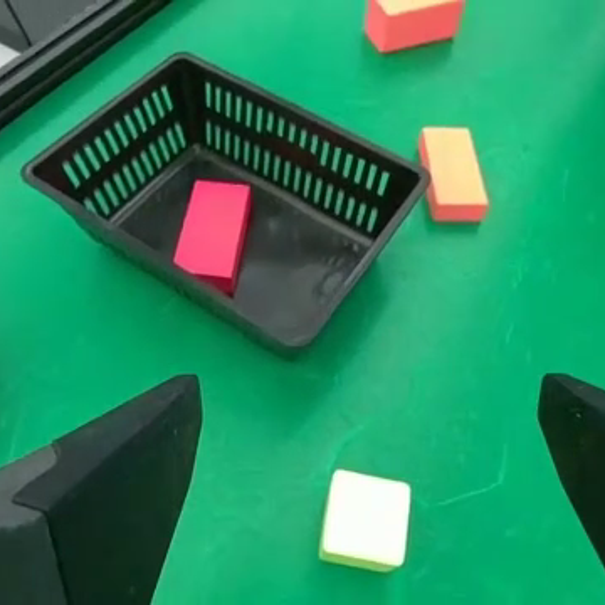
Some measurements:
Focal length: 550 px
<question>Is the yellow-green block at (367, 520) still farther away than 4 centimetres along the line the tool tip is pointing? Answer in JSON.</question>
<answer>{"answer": true}</answer>
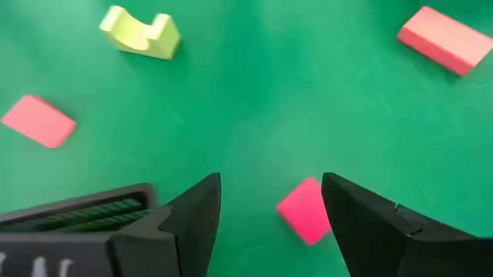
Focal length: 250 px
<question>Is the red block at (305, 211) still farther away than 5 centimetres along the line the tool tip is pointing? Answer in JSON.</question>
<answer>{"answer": false}</answer>
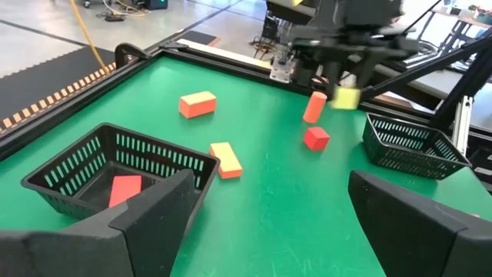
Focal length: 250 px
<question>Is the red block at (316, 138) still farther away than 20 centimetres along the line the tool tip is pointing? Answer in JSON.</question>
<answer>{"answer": true}</answer>
